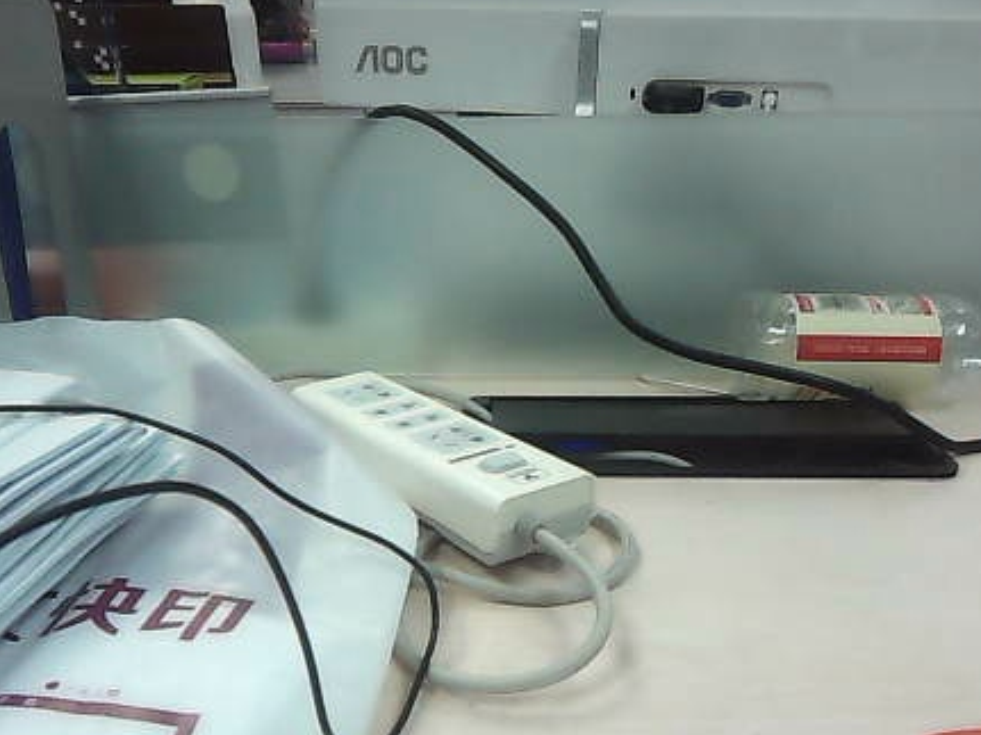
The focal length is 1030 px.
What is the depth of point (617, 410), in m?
0.620
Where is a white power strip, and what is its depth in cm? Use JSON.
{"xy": [485, 488], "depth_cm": 44.6}
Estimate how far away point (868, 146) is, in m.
0.611
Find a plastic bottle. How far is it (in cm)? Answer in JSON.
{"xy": [895, 344], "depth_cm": 59.9}
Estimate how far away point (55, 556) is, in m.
0.383
